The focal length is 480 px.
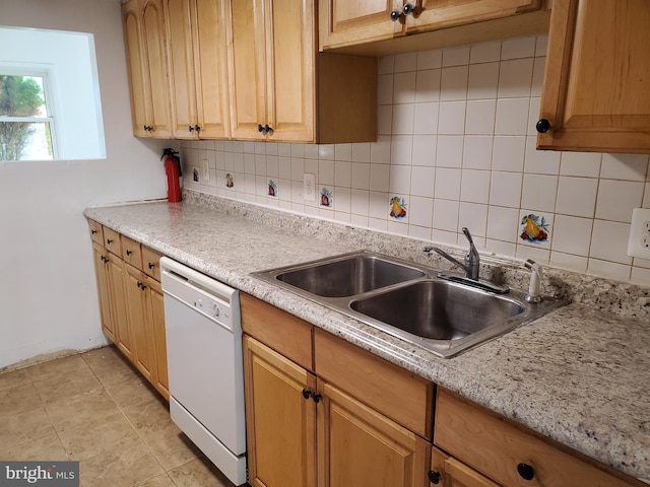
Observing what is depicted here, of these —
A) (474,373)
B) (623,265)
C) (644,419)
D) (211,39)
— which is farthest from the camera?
(211,39)

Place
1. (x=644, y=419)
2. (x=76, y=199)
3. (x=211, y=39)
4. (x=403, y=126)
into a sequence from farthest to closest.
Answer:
(x=76, y=199)
(x=211, y=39)
(x=403, y=126)
(x=644, y=419)

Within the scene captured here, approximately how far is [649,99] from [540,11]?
35 cm

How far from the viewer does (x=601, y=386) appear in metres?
0.92

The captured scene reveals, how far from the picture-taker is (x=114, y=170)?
302 centimetres

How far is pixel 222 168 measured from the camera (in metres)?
2.86

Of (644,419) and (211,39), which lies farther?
(211,39)

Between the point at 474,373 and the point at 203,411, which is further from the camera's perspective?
the point at 203,411

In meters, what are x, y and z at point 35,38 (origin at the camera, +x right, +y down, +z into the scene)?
(-2.26, -1.61, 3.78)

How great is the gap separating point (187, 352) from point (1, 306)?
152cm

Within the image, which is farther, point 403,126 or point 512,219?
point 403,126

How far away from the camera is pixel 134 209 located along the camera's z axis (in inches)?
116

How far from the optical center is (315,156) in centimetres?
218

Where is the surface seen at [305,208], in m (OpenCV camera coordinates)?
(-0.09, -0.17, 2.29)

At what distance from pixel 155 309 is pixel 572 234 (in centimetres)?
179

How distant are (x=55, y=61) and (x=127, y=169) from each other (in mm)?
1661

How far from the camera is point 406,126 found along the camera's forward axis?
1773mm

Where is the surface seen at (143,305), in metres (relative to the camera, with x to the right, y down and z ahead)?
(-0.90, 0.31, 2.41)

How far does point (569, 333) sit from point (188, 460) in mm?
1657

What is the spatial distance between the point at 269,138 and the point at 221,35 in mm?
547

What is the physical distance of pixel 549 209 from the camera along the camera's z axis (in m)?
1.42

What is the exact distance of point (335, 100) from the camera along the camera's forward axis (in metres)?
1.74

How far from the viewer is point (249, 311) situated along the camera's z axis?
1.60 m
